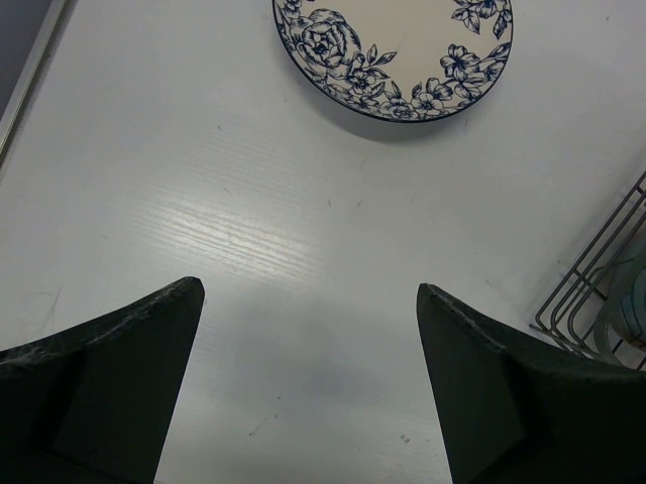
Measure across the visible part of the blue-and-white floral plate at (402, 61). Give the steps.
Actual size ≈ 18.9 cm
Edges: (294, 61), (507, 61)
Apparent size = 507 − 294 = 213 px
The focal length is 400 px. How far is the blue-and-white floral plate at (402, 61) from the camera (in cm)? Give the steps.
Distance = focal length × actual size / apparent size = 400 × 18.9 / 213 = 35.5 cm
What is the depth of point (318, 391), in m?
0.34
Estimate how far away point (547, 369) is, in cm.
6.8
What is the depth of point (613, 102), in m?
0.41
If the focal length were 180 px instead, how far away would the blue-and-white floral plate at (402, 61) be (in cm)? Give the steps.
Distance = focal length × actual size / apparent size = 180 × 18.9 / 213 = 16.0 cm
